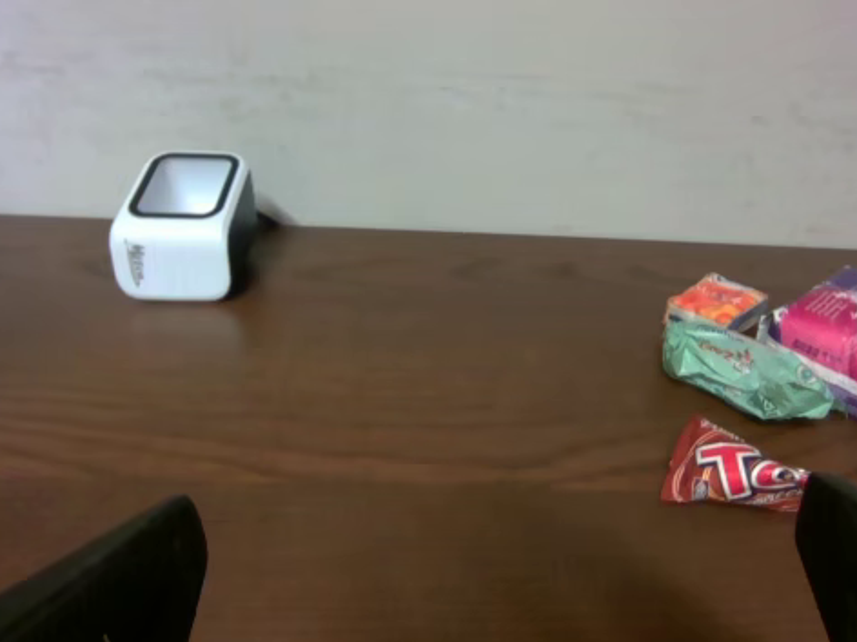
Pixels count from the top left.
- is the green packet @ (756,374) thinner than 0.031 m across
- Nope
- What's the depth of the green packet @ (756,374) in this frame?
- Approximately 37.8 cm
